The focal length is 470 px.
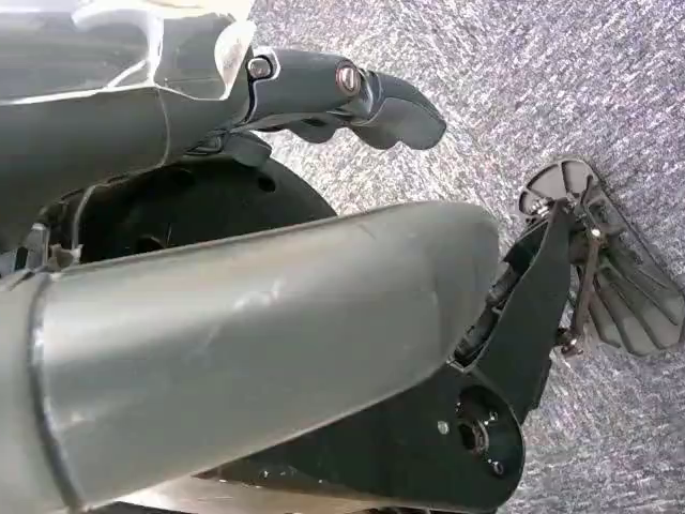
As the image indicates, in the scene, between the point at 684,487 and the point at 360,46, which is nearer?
the point at 684,487

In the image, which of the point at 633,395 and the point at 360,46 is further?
the point at 360,46

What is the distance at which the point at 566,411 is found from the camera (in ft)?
1.80

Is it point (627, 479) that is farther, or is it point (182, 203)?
point (627, 479)

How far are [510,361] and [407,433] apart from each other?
108 millimetres

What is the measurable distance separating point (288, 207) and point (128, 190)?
5.7cm

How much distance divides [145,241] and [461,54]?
56.5 centimetres

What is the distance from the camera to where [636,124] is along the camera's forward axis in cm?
48.2

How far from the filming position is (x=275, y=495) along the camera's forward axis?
0.558 feet

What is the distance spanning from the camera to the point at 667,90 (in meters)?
0.46

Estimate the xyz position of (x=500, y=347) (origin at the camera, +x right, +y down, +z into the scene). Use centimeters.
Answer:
(9.6, 5.5, 29.2)

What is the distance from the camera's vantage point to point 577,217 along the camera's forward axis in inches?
19.50

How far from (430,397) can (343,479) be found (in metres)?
0.07

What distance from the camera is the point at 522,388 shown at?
0.28m

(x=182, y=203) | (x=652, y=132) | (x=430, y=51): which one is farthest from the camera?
(x=430, y=51)

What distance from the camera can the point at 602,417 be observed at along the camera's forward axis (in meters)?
0.52

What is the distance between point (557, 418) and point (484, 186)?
28.9 cm

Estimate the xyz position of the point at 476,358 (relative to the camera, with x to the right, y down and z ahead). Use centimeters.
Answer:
(7.8, 6.0, 28.0)

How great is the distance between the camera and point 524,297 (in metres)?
0.34

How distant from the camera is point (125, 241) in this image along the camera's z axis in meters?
0.14

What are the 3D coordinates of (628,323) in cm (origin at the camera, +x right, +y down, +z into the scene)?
(28.7, 6.7, 48.8)

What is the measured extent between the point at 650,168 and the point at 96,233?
1.690 feet

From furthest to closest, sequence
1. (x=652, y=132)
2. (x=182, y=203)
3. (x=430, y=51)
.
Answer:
(x=430, y=51)
(x=652, y=132)
(x=182, y=203)
